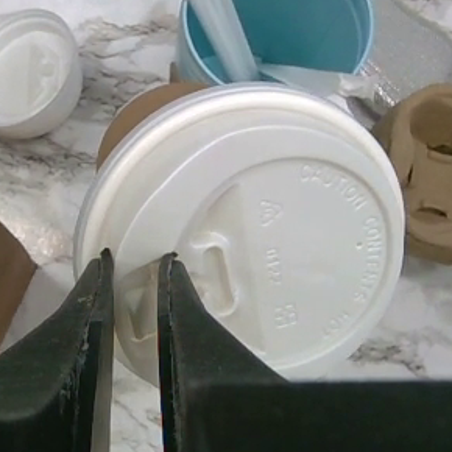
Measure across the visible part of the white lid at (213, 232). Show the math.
True span: about 8.3 cm
Edges: (77, 237), (403, 227)
Span in pixels = sqrt((403 - 77)^2 + (237 - 227)^2) = 326 px
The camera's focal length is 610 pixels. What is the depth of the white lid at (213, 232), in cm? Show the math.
Depth = focal length * true span / span in pixels = 610 * 8.3 / 326 = 15.5 cm
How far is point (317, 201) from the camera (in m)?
0.15
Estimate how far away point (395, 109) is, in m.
0.40
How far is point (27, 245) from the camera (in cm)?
44.9
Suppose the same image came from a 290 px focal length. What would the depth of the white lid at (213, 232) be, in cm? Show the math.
Depth = focal length * true span / span in pixels = 290 * 8.3 / 326 = 7.4 cm
